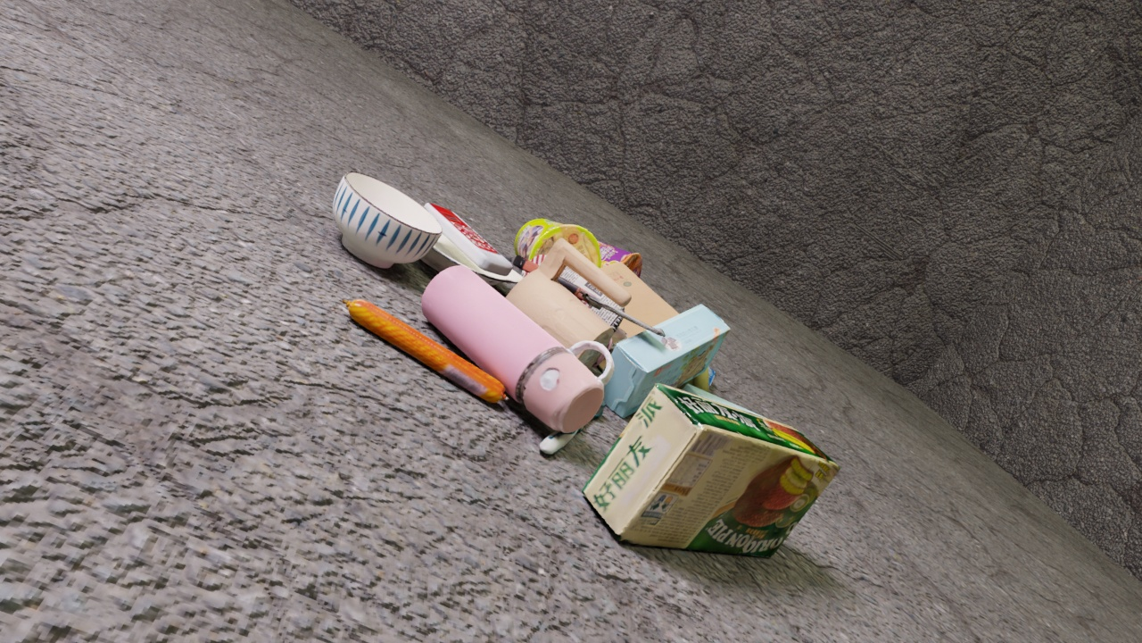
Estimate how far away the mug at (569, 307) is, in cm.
88.5
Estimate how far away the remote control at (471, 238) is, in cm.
99.2
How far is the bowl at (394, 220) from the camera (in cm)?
86.5
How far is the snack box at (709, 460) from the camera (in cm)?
70.7
